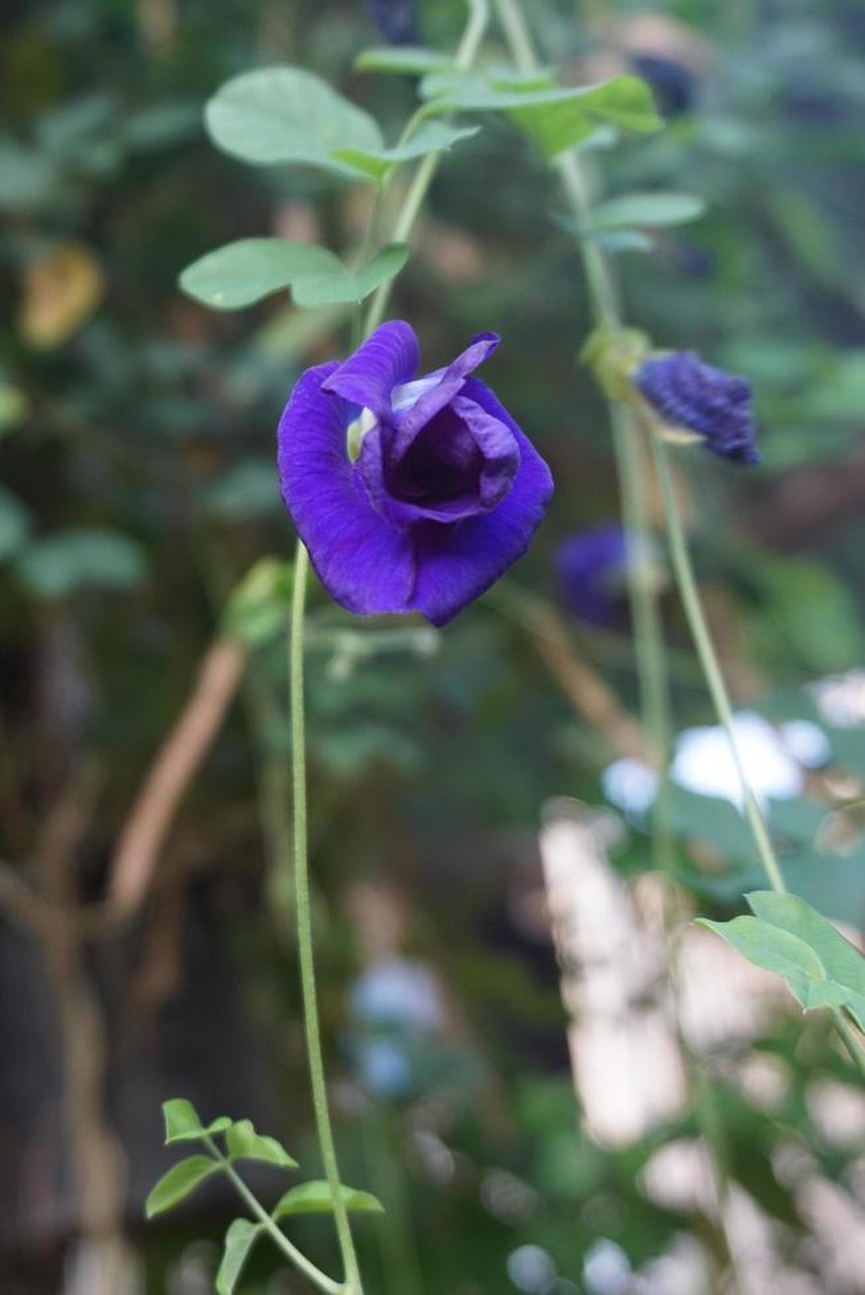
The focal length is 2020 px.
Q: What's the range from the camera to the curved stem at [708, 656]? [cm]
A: Approximately 37.5 cm.
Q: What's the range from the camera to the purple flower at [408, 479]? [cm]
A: Approximately 30.7 cm.
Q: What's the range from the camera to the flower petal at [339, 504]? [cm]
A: Approximately 30.3 cm.
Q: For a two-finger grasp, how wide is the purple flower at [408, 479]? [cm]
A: Approximately 4.1 cm.
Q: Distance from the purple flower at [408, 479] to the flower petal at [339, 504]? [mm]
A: Approximately 12 mm.
